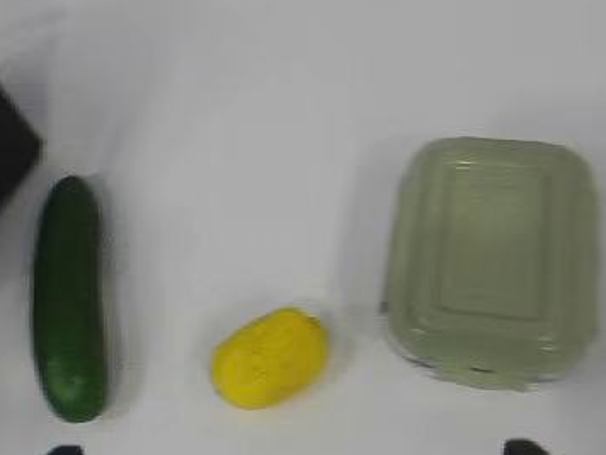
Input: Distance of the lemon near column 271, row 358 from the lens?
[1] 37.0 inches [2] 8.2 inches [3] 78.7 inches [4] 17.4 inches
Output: 4
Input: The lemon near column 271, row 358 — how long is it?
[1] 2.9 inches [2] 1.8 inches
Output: 1
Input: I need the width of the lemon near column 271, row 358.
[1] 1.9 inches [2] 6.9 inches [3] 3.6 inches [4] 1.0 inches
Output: 1
